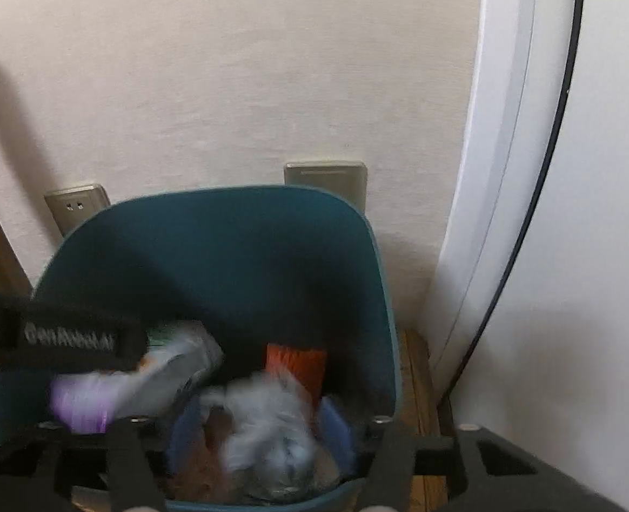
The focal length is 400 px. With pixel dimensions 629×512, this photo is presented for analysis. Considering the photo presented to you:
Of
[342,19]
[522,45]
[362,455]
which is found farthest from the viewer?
[342,19]

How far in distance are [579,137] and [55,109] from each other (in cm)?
50.6

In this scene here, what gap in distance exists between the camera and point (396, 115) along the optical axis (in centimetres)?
39.1

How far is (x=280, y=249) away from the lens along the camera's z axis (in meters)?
0.335

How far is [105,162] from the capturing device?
0.401 meters

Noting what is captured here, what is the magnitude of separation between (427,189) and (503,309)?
165mm

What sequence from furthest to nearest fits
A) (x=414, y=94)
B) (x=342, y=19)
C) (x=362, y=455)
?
(x=414, y=94) > (x=342, y=19) > (x=362, y=455)

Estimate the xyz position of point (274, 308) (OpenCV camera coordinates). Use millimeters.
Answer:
(-38, 50, 378)

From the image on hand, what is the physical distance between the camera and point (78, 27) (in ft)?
0.974

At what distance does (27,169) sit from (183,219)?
10.24 inches

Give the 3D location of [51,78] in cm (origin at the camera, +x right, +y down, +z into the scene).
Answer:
(-26.5, -19.9, 32.6)

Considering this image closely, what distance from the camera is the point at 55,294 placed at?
0.246 m

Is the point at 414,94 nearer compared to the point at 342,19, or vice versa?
the point at 342,19

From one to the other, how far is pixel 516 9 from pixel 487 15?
4.2cm

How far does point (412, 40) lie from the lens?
0.339 meters

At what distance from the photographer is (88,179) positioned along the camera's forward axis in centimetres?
41.3

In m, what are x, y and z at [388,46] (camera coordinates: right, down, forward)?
(0.076, -0.201, 0.343)

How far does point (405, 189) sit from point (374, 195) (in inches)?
1.44

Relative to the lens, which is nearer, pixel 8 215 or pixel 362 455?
pixel 362 455

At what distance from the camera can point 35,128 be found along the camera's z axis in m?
0.358

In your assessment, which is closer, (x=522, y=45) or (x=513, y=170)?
(x=522, y=45)

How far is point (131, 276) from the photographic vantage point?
33.1cm

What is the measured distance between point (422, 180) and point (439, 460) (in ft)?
1.291
